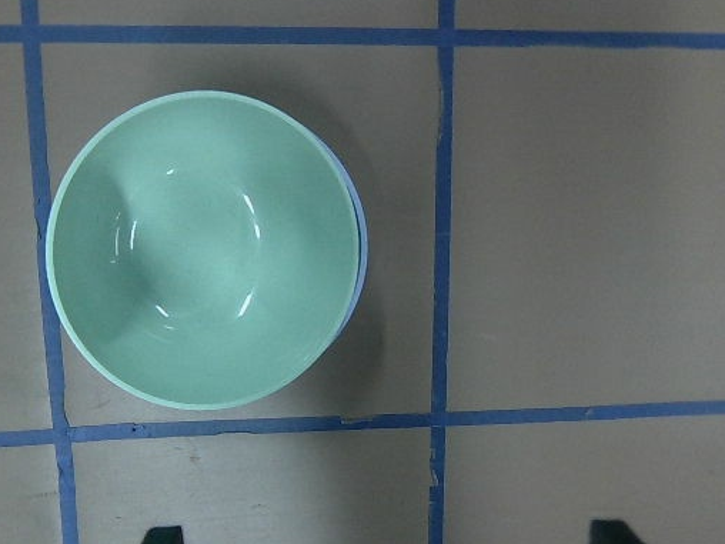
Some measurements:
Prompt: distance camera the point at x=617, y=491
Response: Approximately 45.7cm.

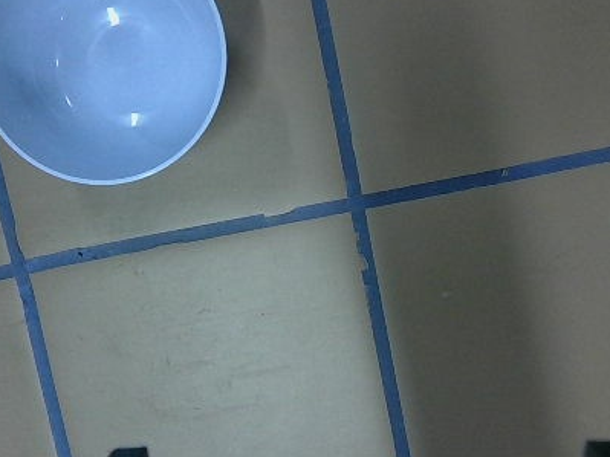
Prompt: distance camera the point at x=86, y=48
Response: Approximately 46.4cm.

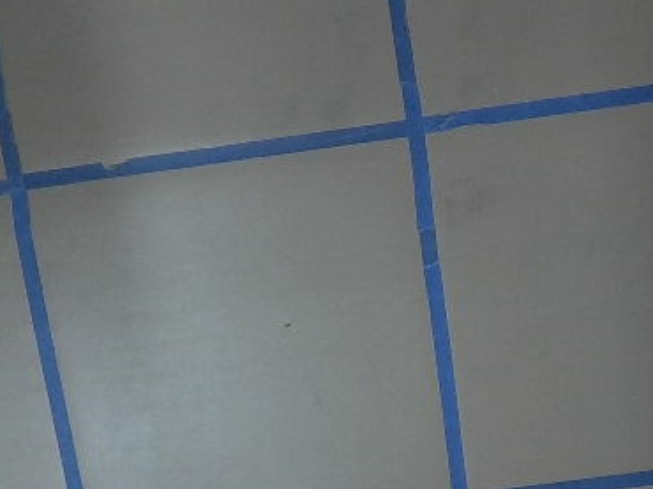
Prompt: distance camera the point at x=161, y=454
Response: Approximately 52.9cm.

